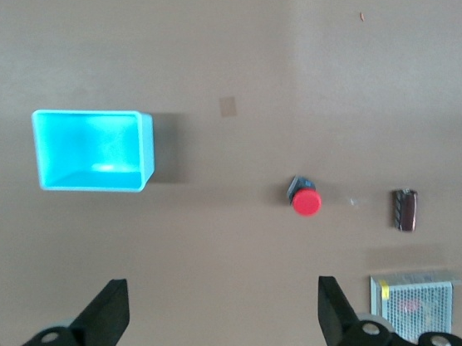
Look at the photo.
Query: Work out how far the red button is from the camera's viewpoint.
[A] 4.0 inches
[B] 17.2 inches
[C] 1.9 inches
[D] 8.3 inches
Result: B
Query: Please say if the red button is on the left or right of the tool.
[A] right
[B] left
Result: A
